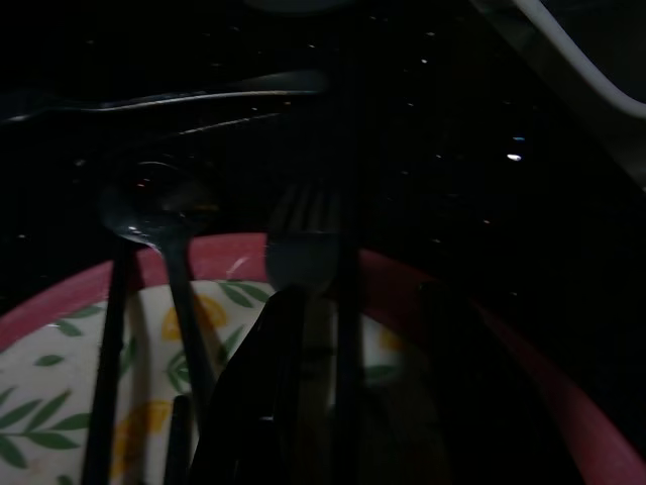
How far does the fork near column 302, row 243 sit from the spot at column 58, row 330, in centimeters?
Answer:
8.4 cm.
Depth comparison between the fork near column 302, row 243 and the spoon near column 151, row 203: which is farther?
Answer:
The spoon.
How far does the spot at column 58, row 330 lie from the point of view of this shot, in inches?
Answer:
5.2 in.
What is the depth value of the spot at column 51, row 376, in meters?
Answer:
0.125 m.
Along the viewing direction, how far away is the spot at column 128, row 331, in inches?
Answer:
5.1 in.
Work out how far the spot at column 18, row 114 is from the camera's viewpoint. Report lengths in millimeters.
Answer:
200 mm.
